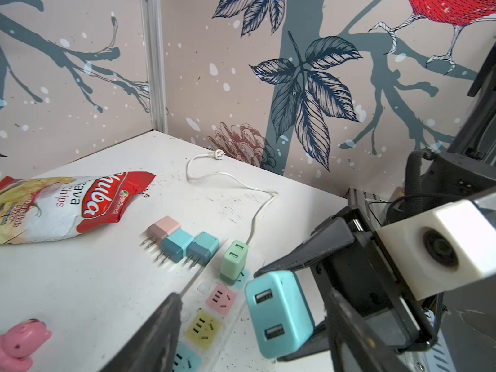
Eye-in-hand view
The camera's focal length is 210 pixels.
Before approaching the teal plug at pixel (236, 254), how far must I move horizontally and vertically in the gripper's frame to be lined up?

left: 0.8 inches, down: 5.5 inches

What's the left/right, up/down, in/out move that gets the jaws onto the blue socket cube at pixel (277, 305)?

right: 0.6 inches, down: 1.1 inches, forward: 0.7 inches

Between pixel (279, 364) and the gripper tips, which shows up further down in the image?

pixel (279, 364)

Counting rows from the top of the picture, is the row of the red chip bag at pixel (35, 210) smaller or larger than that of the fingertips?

smaller

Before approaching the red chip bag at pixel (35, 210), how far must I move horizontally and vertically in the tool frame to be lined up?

left: 13.7 inches, down: 4.0 inches

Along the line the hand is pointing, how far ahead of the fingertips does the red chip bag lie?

8.9 inches

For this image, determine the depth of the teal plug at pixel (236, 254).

12.0 inches

